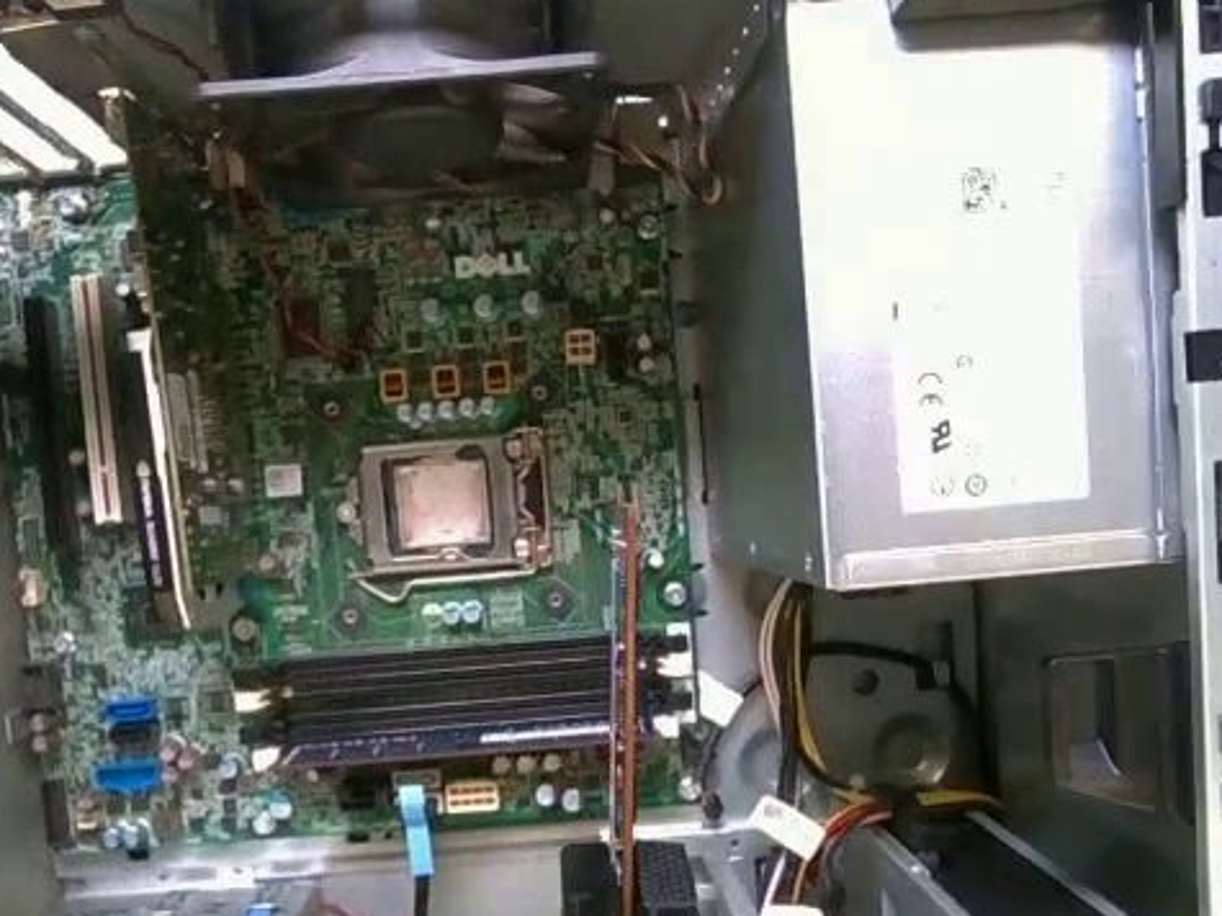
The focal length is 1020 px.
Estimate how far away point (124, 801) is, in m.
0.376
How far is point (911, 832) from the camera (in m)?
0.316
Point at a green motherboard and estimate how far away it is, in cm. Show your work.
Location: (448, 366)
Edge pixels: (11, 494), (683, 439)
Size in pixels = √((683 - 11)² + (494 - 439)²) = 674 px
Real size ≈ 24.5 cm
Depth = focal length · real size / size in pixels = 1020 · 24.5 / 674 = 37.1 cm
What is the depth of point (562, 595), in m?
0.372
